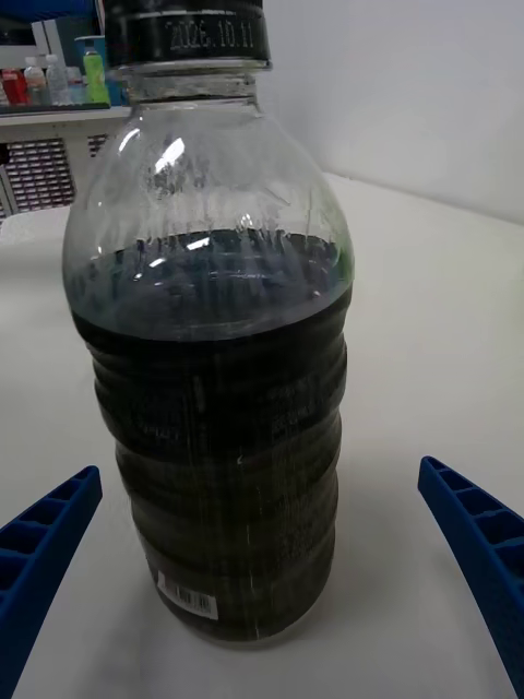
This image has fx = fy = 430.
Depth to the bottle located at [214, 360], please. approximately 8.2 centimetres
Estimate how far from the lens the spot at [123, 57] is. approximately 7.4 centimetres
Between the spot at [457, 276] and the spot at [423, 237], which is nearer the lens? the spot at [457, 276]
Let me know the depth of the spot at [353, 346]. approximately 29.8 centimetres
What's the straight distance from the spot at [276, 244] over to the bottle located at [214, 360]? approximately 2.5 centimetres
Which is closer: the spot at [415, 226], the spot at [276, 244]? the spot at [276, 244]
